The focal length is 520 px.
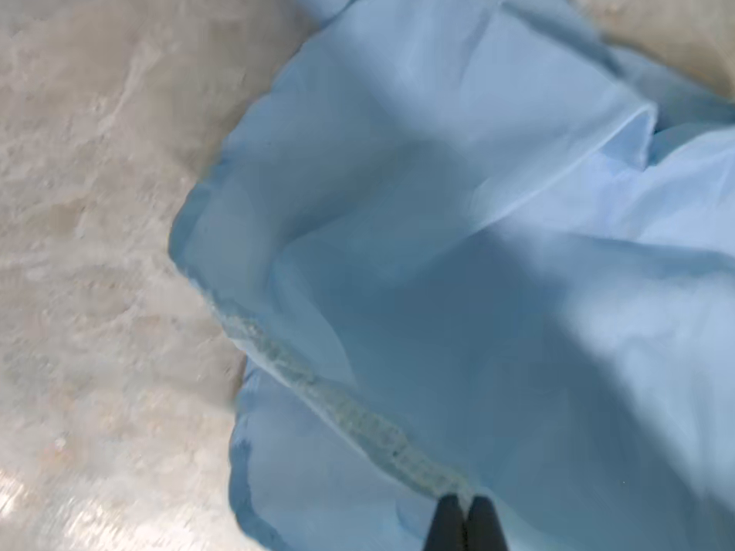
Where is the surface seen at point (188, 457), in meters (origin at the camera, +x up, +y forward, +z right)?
(-0.082, 0.286, -0.084)

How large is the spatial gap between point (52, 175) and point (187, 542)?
17.6 centimetres

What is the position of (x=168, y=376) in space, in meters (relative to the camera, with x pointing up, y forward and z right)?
(-0.044, 0.278, -0.092)

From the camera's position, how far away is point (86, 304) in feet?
0.86

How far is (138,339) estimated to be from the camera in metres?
0.27

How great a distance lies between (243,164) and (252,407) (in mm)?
112

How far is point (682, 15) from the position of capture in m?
0.37

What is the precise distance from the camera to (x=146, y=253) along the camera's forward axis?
26.7cm

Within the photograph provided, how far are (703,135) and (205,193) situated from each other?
0.30 meters

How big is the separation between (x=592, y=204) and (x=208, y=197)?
8.97 inches

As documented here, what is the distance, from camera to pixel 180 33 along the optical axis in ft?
0.85

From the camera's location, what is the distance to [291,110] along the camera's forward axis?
0.27 meters

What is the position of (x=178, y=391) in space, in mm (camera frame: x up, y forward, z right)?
(-51, 280, -88)

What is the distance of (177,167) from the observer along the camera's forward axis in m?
0.27

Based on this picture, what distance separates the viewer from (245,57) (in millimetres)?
268

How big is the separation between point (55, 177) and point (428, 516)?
21.6 cm

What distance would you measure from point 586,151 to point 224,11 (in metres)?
0.20

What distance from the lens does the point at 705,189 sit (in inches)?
12.73
